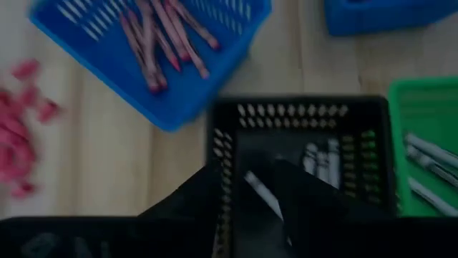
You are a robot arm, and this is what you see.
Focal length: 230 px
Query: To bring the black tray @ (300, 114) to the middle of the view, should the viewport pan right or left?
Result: Right
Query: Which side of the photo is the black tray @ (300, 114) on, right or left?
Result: Right
